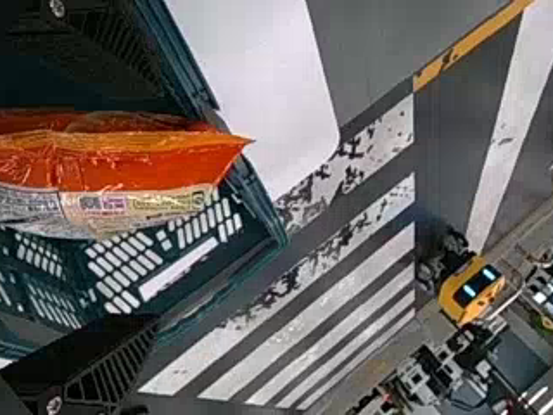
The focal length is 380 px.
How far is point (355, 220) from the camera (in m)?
2.519
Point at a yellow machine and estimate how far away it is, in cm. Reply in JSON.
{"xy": [470, 287], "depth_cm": 376.6}
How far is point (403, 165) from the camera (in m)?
2.413
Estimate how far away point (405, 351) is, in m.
6.987
